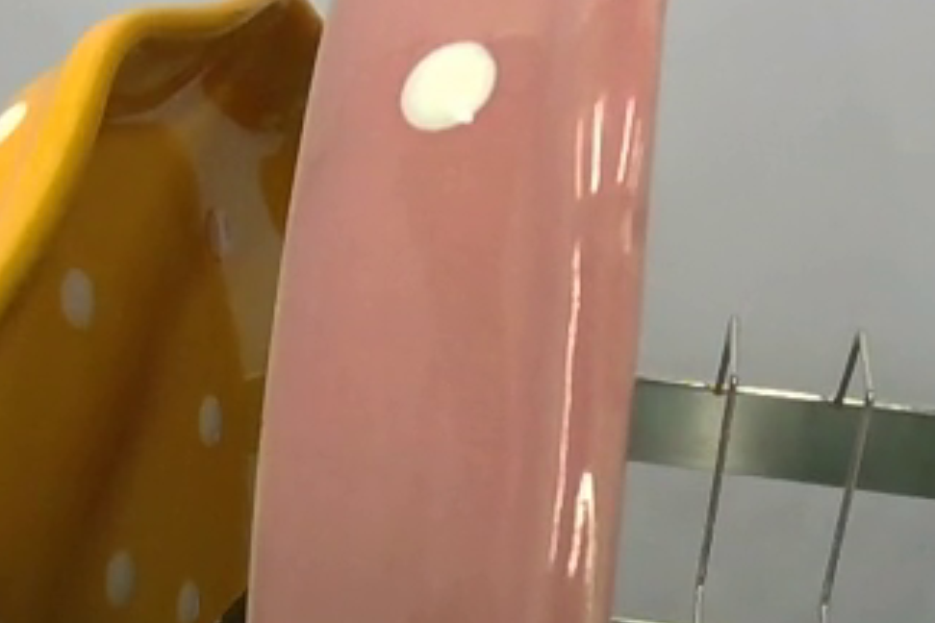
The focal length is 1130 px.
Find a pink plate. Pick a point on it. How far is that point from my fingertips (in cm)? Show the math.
Where the fingertips would meet: at (381, 589), depth ≈ 14.9 cm
Pink plate: at (457, 460), depth ≈ 7.2 cm
Ahead = object depth − fingertip depth = 7.2 − 14.9 = -7.7 cm
Right of the fingertips ≈ 0.6 cm
Down from the fingertips ≈ -1.8 cm
Distance = √(ahead² + right² + down²) = √((-7.7)² + 0.6² + (-1.8)²) = 7.9 cm
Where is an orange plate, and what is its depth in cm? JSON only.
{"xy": [53, 488], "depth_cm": 11.1}
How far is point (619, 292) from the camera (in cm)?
7.3
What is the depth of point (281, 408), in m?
0.078
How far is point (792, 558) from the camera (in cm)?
47.9
